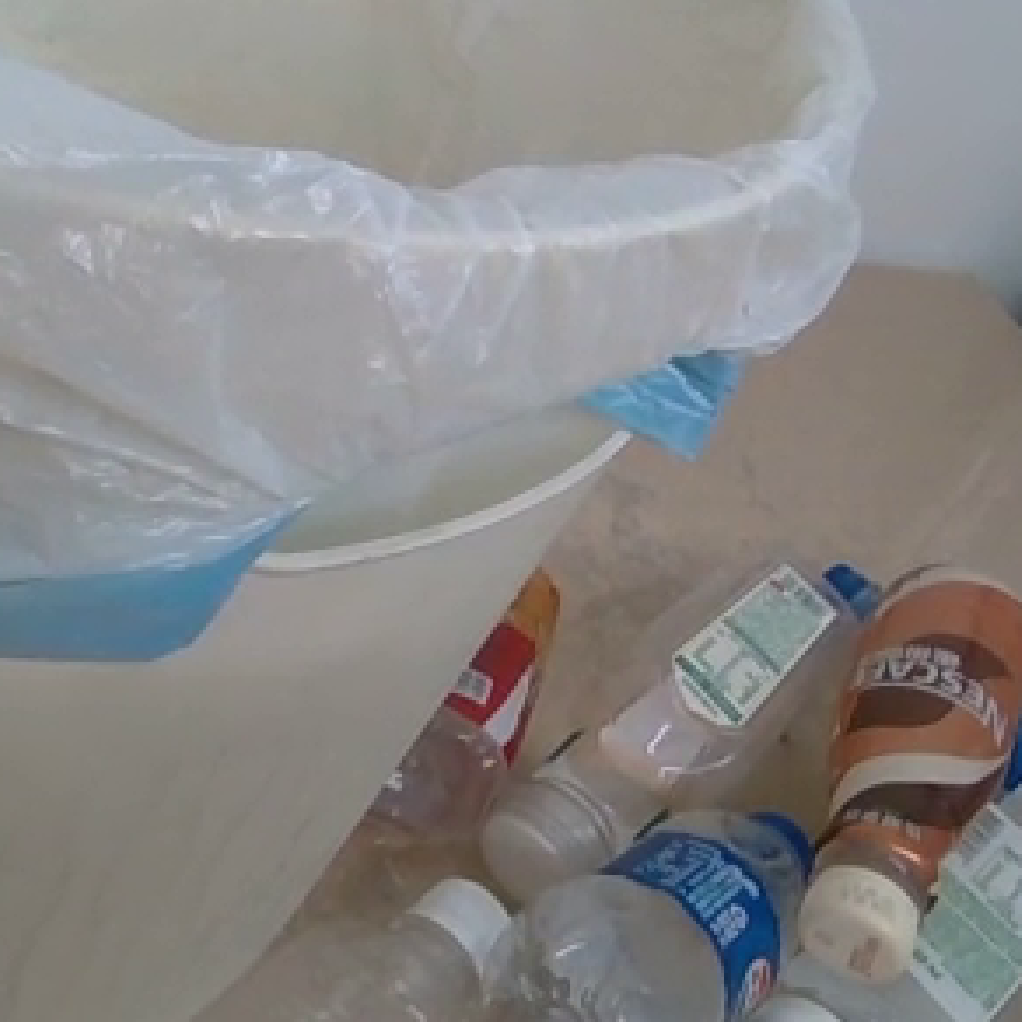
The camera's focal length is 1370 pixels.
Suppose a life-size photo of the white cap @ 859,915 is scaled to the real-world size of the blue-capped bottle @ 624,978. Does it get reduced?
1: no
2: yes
1

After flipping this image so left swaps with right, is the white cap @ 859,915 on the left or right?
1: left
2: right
1

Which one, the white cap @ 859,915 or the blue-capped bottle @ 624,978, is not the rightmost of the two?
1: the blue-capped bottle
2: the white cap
1

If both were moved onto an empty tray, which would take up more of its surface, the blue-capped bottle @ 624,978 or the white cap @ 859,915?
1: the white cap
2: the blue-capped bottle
2

